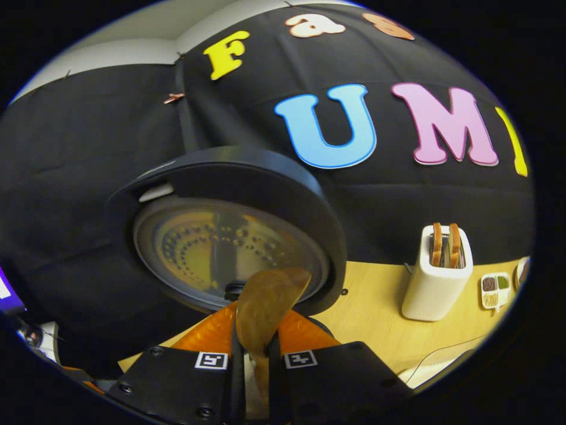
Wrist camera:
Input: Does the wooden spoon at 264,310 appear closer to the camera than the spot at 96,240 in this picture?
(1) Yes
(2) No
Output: (1)
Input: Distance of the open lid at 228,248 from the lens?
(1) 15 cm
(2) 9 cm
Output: (1)
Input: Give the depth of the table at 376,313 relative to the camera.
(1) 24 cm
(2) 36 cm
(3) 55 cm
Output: (2)
